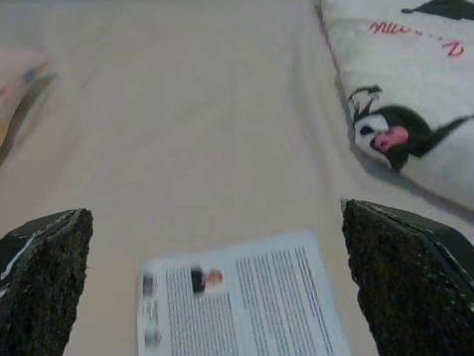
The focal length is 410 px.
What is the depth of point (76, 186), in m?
0.57
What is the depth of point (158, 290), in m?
0.43
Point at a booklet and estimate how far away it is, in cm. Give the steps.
Location: (243, 312)
Endpoints: (137, 330), (332, 305)
Size in the image = √((332 - 137)² + (330 - 305)²) = 197 px
True size ≈ 19.2 cm
Distance from the camera = focal length · true size / size in the image = 410 · 19.2 / 197 = 40.0 cm
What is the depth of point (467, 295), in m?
0.06
